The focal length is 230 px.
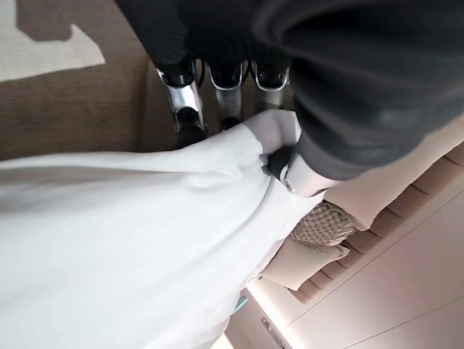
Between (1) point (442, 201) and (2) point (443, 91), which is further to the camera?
(1) point (442, 201)

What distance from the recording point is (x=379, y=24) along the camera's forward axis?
95mm

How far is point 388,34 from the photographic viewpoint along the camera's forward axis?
9.7cm

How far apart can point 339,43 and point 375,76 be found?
0.025 m

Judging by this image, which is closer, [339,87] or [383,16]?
[383,16]

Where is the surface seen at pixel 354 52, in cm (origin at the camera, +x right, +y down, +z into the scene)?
(5.6, -6.4, 10.8)

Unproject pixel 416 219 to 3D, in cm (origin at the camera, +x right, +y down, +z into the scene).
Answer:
(84.9, 15.3, 108.3)

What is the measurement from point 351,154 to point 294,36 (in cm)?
9.6

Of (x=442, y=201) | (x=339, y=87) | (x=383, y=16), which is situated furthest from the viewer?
(x=442, y=201)

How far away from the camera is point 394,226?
1116 mm

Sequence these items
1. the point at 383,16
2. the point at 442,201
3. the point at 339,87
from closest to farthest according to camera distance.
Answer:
the point at 383,16 → the point at 339,87 → the point at 442,201

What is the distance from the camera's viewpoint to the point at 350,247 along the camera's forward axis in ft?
3.985

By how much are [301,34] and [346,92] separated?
41 mm

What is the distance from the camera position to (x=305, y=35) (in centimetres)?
11.6

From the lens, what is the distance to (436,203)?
3.406 ft

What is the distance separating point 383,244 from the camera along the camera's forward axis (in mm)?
1150

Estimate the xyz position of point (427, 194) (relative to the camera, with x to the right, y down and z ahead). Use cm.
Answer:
(87.4, 3.4, 104.3)

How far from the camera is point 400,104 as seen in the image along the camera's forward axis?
0.404ft

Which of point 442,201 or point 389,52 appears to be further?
point 442,201

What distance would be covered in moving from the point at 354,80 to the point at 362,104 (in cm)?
1.7

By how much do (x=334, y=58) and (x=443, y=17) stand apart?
43 mm

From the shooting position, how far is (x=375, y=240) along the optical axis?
1158 mm

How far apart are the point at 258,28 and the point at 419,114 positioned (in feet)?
0.342
